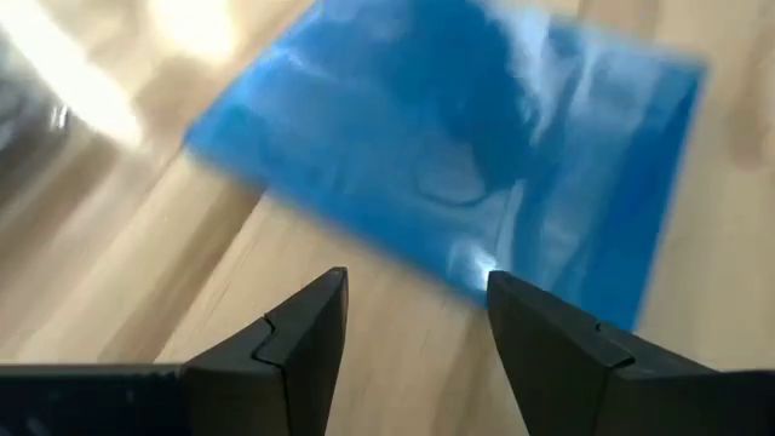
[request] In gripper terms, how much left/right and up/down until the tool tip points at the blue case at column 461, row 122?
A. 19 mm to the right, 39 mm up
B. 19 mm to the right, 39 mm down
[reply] A.
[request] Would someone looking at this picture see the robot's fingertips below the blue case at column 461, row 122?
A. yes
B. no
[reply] A.
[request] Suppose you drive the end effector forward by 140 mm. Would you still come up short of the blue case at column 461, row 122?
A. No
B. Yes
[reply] A.
